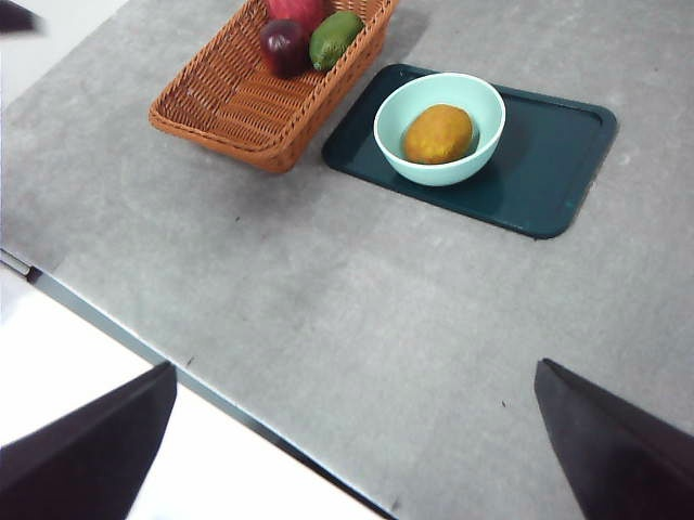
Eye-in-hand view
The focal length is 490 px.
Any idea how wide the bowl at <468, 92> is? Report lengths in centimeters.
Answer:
12.0 centimeters.
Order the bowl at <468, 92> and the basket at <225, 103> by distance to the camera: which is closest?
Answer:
The bowl.
